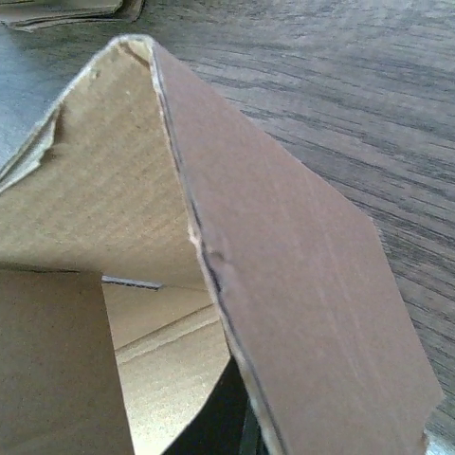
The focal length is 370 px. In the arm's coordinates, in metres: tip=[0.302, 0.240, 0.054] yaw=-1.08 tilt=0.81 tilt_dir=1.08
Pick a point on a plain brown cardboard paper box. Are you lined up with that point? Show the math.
Plain brown cardboard paper box: pixel (141, 163)
Going straight down, the gripper lands at: (321, 346)
Error right in the picture: about 0.003 m
Error up in the picture: about 0.038 m
Picture right, in the arm's axes = (cos(yaw), sin(yaw)) = (cos(-1.08), sin(-1.08)) = (0.471, -0.882)
Picture up, in the arm's axes = (-sin(yaw), cos(yaw)) = (0.882, 0.471)
Move = error right * picture right + error up * picture up = 0.003 * (0.471, -0.882) + 0.038 * (0.882, 0.471) = (0.035, 0.015) m
Target = tip + move = (0.302, 0.240) + (0.035, 0.015) = (0.337, 0.255) m
Distance to move = sqrt(0.035^2 + 0.015^2) = 0.038 m
Lined up (within 0.02 m)? 0.038 >= 0.02, so no
